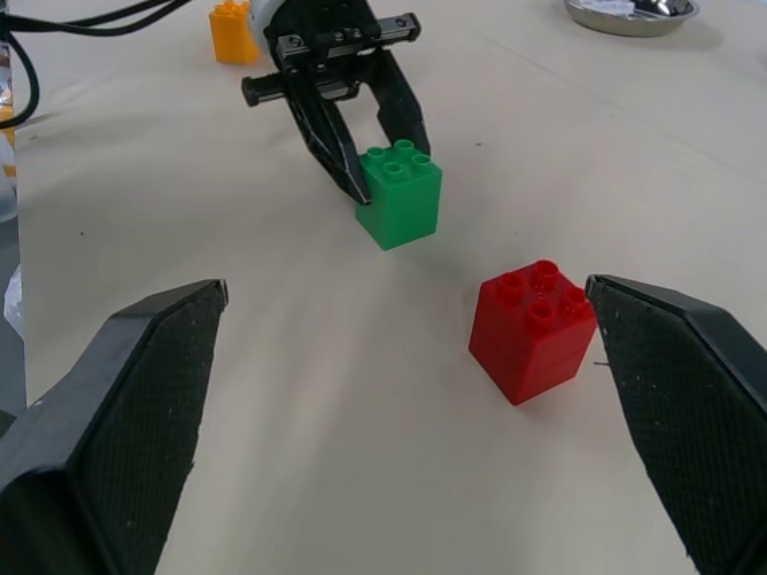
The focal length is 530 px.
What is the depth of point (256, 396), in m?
0.199
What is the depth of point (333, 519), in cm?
16.4
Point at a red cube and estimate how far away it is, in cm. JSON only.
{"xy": [534, 321], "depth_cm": 17.5}
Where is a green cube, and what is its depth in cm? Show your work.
Position in the image: (402, 176)
Opposite edges: (393, 246), (404, 141)
Apparent span = √((404 − 393)² + (246 − 141)²) = 106 px
Physical span ≈ 5.2 cm
Distance from the camera = focal length × physical span / apparent span = 530 × 5.2 / 106 = 26.0 cm
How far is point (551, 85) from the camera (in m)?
0.420
